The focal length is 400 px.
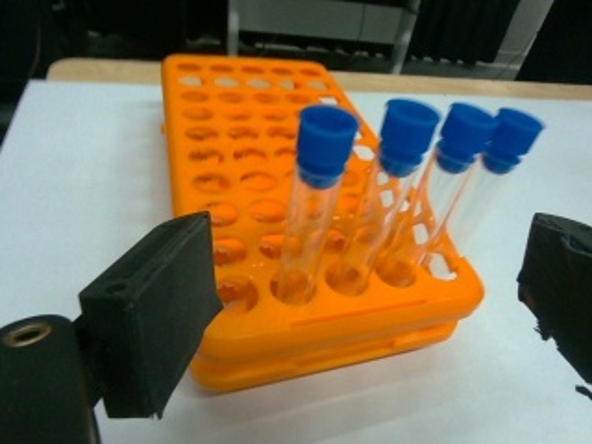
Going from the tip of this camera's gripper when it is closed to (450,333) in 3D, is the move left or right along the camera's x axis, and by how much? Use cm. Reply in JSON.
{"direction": "right", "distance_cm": 5.4}

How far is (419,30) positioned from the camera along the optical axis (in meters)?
2.21

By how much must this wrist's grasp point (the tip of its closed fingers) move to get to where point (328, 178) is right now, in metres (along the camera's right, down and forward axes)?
(-0.010, -0.020, 0.002)

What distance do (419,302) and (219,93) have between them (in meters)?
0.19

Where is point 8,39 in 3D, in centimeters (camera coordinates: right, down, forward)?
(-76.8, -49.0, 114.6)

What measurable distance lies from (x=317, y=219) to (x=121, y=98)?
0.911ft

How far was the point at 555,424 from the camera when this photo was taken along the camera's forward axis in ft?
0.58

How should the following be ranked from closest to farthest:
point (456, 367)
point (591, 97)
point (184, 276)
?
point (184, 276) → point (456, 367) → point (591, 97)

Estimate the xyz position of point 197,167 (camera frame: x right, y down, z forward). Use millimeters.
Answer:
(-49, -27, 206)

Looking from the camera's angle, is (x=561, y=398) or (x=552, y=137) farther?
(x=552, y=137)

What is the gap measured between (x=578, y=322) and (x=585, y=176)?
36.4cm

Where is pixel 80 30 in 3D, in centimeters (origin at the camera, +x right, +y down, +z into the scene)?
(-86.5, -77.4, 169.5)

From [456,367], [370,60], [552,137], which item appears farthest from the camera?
[370,60]

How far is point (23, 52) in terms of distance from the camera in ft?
3.90

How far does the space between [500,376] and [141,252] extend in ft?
0.61

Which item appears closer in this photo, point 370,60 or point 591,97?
point 591,97

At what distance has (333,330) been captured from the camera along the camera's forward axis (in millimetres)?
151

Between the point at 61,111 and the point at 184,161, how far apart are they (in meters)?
0.17

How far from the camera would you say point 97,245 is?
22.4 centimetres

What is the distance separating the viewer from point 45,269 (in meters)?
0.21

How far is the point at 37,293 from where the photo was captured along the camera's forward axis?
198 millimetres

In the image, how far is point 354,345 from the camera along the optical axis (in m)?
0.17

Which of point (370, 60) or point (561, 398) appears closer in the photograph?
point (561, 398)

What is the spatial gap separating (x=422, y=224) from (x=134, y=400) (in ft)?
0.38

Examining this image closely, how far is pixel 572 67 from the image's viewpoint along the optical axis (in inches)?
47.73

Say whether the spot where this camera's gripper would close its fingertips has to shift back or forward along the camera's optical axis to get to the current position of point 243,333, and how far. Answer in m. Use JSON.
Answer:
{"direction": "forward", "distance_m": 0.029}

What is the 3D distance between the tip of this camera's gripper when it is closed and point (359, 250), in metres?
0.04
